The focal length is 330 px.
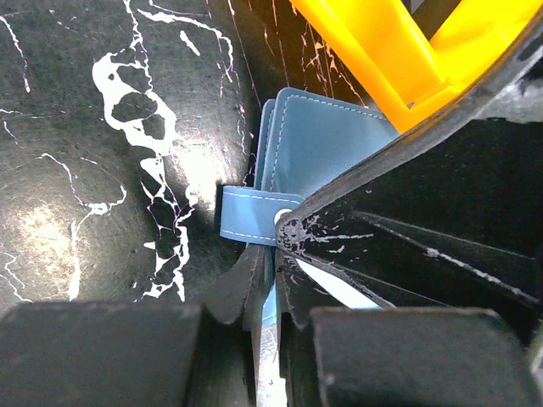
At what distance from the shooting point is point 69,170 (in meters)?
0.128

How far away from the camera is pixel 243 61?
14.7 cm

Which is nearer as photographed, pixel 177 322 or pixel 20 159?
pixel 177 322

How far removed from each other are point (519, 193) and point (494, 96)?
2.2 cm

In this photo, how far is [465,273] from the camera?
0.083 m

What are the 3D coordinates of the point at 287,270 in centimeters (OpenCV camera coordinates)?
(0.5, 2.1, 11.0)

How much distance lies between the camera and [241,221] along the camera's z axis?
0.138 meters

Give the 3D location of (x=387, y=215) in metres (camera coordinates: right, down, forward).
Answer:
(0.032, 0.003, 0.093)

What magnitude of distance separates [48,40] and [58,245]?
77 millimetres

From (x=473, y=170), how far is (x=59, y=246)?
0.144 meters

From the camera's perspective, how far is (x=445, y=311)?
34 mm

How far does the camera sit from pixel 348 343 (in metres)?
0.038

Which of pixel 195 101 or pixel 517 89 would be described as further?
pixel 195 101

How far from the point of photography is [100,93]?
0.129 metres

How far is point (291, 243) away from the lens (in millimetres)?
121

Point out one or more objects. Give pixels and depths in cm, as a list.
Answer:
- card holder (327, 144): 14.5 cm

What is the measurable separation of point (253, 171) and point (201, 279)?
56 millimetres

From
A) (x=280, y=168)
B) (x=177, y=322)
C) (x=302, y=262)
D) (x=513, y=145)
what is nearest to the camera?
(x=177, y=322)
